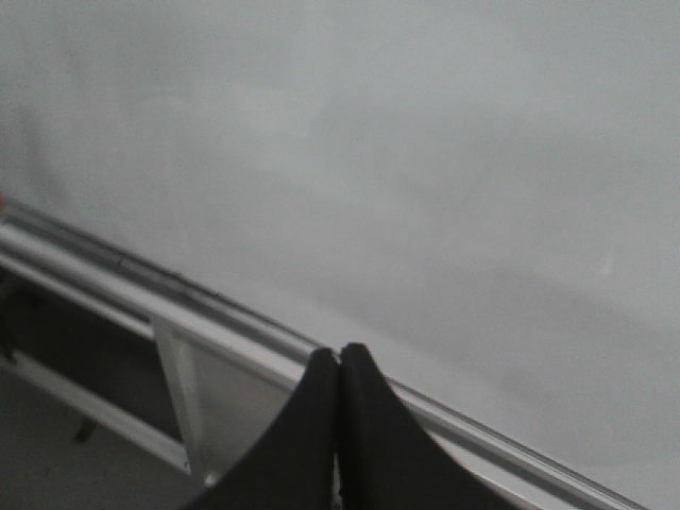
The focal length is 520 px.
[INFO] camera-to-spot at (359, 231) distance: 252 millimetres
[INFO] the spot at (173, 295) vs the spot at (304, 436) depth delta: 322 millimetres
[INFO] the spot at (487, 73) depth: 179 millimetres
